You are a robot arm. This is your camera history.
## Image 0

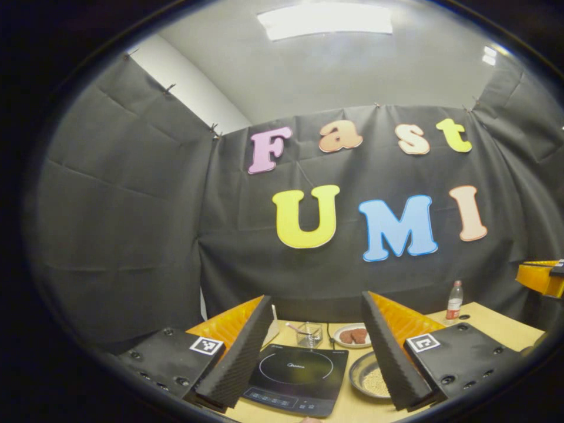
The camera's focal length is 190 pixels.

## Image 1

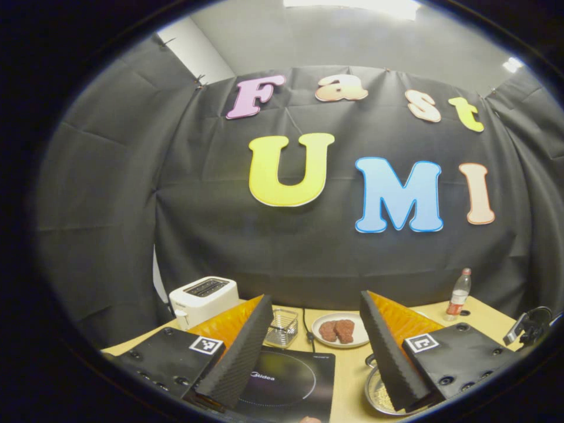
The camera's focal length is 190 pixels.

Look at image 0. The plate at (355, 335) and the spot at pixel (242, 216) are 34.8 inches apart.
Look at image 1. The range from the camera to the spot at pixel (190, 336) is 2.8 inches.
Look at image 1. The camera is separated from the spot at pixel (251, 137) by 30.4 inches.
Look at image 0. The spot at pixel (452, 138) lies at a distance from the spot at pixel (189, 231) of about 68.8 inches.
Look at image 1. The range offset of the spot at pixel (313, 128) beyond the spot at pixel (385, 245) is 4.5 inches.
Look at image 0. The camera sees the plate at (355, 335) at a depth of 21.8 inches.
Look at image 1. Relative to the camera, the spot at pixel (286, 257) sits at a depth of 27.0 inches.
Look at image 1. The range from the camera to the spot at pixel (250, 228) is 28.4 inches.
